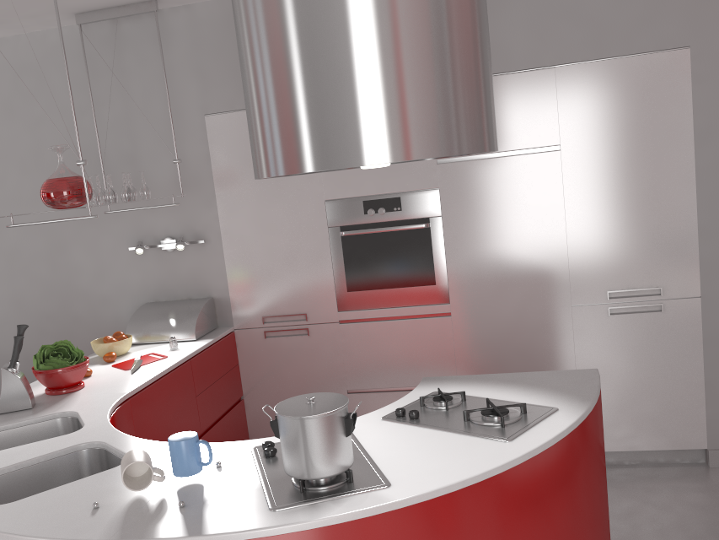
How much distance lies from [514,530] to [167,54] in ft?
10.1

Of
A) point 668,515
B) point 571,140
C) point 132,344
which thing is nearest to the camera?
point 668,515

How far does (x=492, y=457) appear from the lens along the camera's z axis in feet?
6.29

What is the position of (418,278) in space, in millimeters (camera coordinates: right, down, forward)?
(306, 42, 3890)

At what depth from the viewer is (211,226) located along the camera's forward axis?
4.06 metres

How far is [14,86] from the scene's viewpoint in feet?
13.7

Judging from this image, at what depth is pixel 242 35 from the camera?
1823mm

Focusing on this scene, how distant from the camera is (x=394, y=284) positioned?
3919 millimetres

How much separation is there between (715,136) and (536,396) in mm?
1895

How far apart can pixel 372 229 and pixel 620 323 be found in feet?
4.34

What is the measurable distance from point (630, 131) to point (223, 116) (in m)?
2.04

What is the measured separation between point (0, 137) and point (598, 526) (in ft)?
12.2

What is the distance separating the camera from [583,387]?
7.89 feet

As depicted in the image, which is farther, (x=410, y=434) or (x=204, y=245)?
(x=204, y=245)

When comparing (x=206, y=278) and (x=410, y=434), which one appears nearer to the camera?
(x=410, y=434)

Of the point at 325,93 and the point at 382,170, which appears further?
the point at 382,170

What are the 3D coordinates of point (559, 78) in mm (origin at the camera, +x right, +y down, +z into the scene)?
(953, -915, 3618)

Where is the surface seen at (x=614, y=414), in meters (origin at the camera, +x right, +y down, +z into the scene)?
(1.29, 0.73, 3.80)

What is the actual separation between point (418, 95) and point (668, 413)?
2.74 m

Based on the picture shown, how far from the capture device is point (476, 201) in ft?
12.4

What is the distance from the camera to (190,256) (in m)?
4.11

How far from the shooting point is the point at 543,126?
12.0ft

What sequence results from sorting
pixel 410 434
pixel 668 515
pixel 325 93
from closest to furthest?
pixel 325 93 < pixel 410 434 < pixel 668 515
